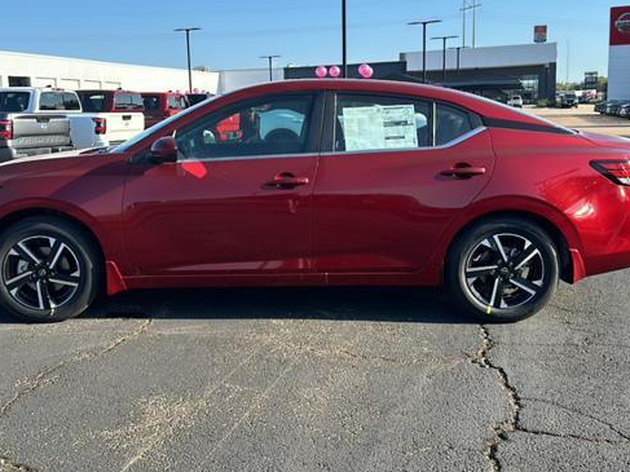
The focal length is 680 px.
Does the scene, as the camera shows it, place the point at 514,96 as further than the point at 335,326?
Yes

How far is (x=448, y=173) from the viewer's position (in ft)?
14.9

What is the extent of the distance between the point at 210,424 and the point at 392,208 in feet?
6.32

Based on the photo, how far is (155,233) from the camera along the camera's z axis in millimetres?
4536

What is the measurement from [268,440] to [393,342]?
146cm

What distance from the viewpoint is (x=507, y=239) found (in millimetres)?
4658

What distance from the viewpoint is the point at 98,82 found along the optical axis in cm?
5469

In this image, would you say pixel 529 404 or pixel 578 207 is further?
pixel 578 207

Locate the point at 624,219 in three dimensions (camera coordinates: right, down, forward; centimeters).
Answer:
(208, -12, 472)

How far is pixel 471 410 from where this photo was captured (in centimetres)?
349

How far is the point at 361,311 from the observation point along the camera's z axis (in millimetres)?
5023

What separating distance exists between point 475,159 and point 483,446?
2052 millimetres

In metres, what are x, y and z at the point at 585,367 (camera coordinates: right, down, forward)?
(1.55, 0.76, 4.05)

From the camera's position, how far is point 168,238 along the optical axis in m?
4.55

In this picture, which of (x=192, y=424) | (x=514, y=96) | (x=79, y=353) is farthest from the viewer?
(x=514, y=96)

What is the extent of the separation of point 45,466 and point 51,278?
6.48ft

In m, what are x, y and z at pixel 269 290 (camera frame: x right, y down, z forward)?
(-0.37, 0.44, 5.54)

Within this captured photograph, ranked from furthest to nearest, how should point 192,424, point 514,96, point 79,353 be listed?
point 514,96, point 79,353, point 192,424

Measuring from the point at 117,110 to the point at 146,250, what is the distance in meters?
16.9

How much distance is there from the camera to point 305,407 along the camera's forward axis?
349 centimetres

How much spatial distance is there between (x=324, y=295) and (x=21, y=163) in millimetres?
2457

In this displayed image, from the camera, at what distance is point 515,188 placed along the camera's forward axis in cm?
452

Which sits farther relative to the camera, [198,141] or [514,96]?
[514,96]
